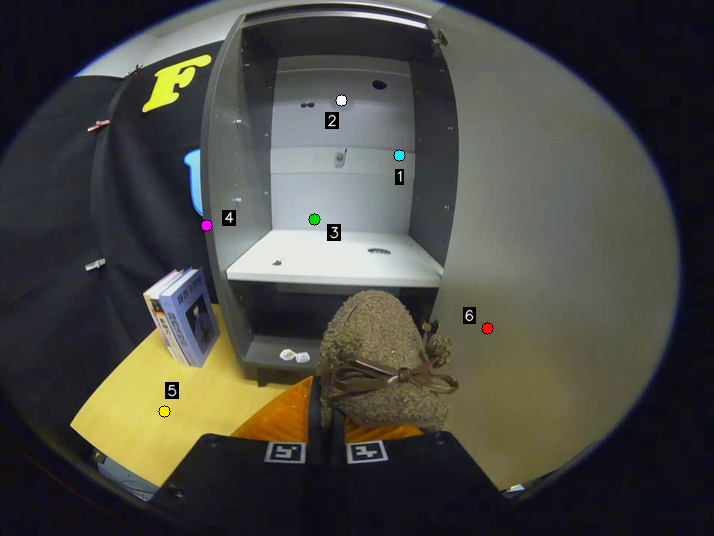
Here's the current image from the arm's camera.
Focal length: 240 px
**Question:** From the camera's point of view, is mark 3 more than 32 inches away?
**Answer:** Nope.

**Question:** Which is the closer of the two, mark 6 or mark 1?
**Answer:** mark 6

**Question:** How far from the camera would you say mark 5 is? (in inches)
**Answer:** 11.6

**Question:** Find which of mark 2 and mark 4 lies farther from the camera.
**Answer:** mark 2

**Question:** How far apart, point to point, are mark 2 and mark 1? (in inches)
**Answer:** 8.2

